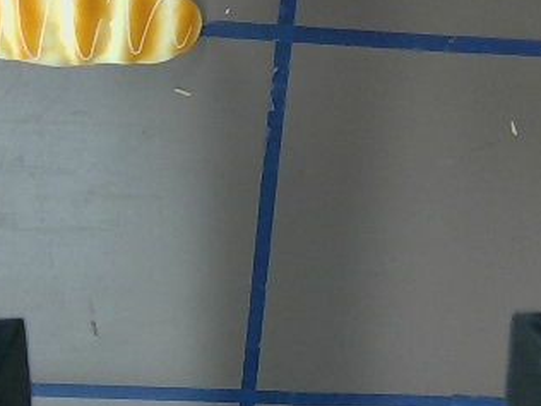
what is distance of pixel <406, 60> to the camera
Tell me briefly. The camera is separated from pixel <406, 60> by 48.9 centimetres.
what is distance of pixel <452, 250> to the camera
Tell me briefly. The camera is separated from pixel <452, 250> by 53.5 centimetres.
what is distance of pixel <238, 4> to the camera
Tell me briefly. The camera is separated from pixel <238, 4> by 46.6 centimetres.
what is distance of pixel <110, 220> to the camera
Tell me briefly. The camera is separated from pixel <110, 220> by 50.0 centimetres.
